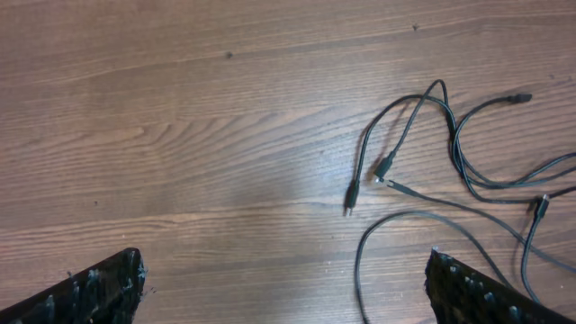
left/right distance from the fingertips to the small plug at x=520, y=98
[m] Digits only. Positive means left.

-0.312

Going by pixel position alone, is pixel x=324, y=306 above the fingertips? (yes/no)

No

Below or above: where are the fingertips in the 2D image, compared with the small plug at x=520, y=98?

Below

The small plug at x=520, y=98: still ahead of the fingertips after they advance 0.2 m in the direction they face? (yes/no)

Yes

